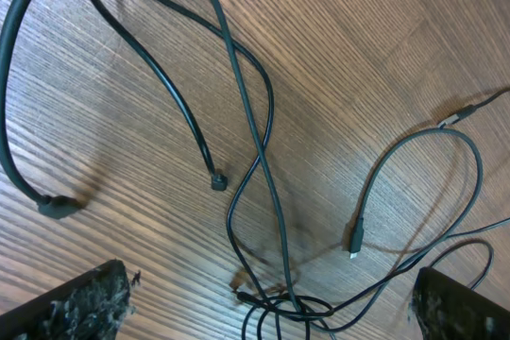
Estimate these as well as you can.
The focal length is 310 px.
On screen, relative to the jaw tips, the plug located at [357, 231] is higher.
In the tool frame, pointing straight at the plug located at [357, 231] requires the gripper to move down.
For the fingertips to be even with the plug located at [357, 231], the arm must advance 151 millimetres.
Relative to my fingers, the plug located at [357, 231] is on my right.
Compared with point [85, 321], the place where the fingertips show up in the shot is higher.
